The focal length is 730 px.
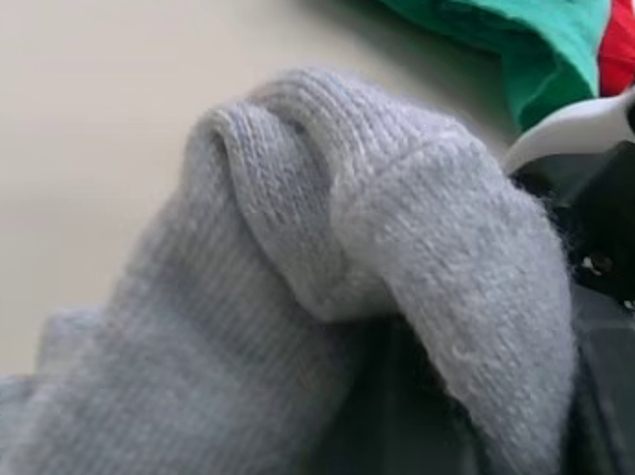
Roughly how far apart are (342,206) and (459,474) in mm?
28

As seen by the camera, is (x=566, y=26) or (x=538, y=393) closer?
(x=538, y=393)

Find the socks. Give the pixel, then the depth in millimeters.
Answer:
(377, 259), 68 millimeters

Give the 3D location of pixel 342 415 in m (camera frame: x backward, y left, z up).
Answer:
(-0.070, -0.003, -0.017)

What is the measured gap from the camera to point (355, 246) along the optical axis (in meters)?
0.07

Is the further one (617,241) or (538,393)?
(617,241)

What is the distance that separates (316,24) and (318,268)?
0.22m

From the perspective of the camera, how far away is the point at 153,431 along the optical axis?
7.6cm

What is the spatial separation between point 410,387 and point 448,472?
11 millimetres

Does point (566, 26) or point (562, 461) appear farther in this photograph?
point (566, 26)

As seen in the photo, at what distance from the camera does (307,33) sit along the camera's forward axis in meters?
0.27

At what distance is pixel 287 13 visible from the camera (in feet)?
0.90

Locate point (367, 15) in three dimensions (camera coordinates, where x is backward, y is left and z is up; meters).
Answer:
(-0.297, -0.021, 0.092)

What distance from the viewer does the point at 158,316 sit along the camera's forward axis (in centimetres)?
8.2

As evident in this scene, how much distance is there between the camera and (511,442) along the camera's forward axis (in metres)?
0.06

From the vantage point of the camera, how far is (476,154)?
7.2 cm

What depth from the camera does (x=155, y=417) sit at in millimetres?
77
